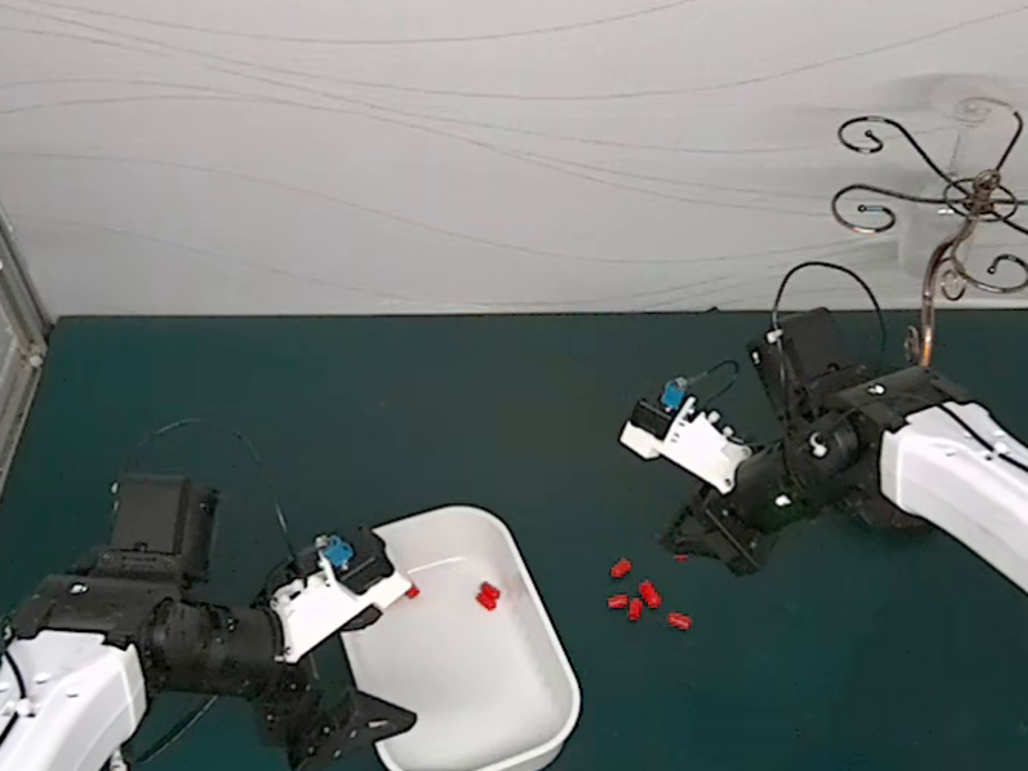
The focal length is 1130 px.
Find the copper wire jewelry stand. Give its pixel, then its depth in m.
(982, 210), 0.880 m
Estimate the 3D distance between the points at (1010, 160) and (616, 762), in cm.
58.3
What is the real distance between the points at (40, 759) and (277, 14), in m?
0.70
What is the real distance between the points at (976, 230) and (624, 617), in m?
0.44
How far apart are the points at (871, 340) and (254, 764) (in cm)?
50.9
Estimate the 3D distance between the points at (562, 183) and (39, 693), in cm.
75.9
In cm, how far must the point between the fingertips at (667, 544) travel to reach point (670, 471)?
9.9
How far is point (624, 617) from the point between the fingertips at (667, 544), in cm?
12.3
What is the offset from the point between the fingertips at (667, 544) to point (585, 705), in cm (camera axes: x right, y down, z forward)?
-6.8, 12.4, -3.0
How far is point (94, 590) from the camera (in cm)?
61.1
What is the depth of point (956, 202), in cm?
88.7
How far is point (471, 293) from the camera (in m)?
1.24
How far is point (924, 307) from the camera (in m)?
0.99
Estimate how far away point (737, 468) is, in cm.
83.3
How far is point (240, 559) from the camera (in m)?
0.72
